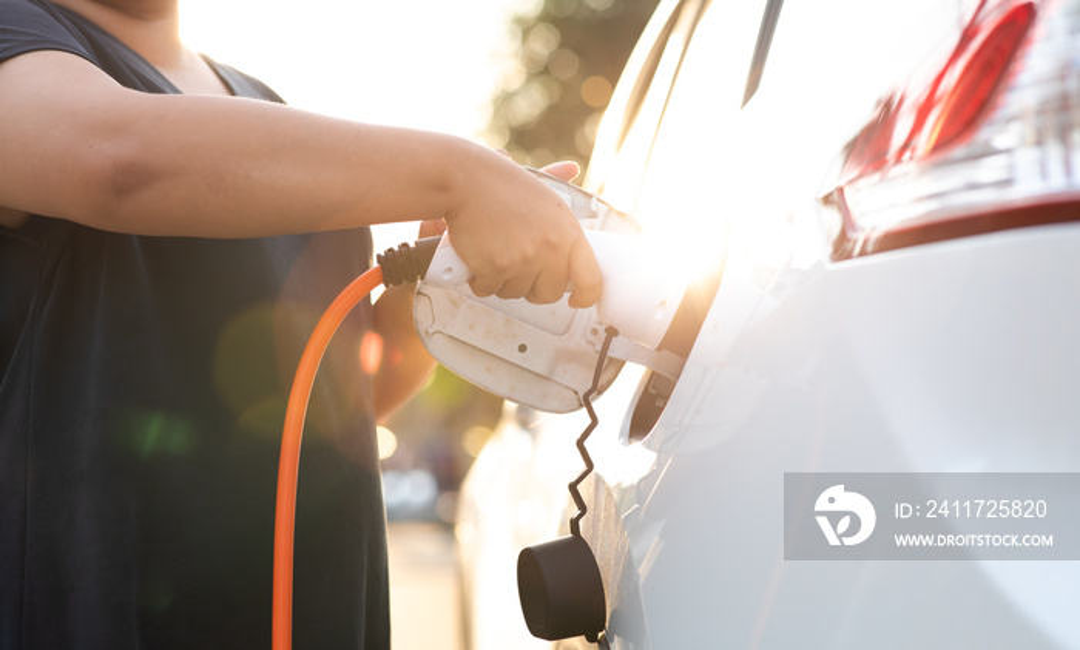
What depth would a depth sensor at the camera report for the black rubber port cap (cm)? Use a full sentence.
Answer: The black rubber port cap lies at roughly 95.9 centimetres from the camera.
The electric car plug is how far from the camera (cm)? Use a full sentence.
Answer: The camera is separated from the electric car plug by 97.3 centimetres.
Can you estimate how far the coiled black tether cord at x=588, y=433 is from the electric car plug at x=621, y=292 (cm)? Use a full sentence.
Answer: The direct distance between the electric car plug at x=621, y=292 and the coiled black tether cord at x=588, y=433 works out to 10.7 centimetres.
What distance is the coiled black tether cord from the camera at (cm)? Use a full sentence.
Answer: The coiled black tether cord lies at roughly 101.6 centimetres from the camera.
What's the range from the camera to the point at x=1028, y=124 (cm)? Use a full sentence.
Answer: By my estimate, the point at x=1028, y=124 is 75.8 centimetres from the camera.
